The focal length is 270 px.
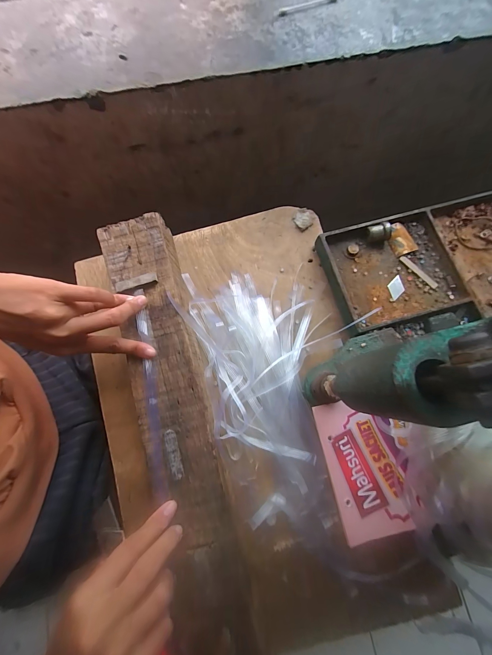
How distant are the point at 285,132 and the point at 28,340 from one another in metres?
0.393

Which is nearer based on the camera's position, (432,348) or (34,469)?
(432,348)

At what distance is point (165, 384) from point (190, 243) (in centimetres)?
18.5

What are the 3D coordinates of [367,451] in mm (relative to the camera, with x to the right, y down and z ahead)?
(117, 120, 259)

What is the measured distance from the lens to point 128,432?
0.303m

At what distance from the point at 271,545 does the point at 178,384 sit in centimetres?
19.3

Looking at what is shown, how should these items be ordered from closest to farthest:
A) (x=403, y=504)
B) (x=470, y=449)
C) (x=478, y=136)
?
(x=470, y=449), (x=403, y=504), (x=478, y=136)

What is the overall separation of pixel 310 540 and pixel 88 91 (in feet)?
1.687

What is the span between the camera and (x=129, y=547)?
0.703 ft

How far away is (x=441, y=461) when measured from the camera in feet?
0.776

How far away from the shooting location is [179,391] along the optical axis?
0.264 metres

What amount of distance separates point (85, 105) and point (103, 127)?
0.027 metres

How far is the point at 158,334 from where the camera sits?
0.904 feet

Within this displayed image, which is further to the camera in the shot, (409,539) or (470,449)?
(409,539)

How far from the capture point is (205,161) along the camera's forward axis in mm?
387

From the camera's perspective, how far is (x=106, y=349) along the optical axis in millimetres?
257

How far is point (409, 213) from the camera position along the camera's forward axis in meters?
0.329

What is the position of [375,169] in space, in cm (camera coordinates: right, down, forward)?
(22.8, -27.9, 47.2)

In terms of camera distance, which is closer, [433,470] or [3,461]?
[433,470]

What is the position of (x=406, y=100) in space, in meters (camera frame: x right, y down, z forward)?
(0.215, -0.306, 0.360)

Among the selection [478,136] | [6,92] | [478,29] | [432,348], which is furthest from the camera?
[478,136]

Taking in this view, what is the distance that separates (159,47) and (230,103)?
3.53 inches

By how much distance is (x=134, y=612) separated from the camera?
18.7cm
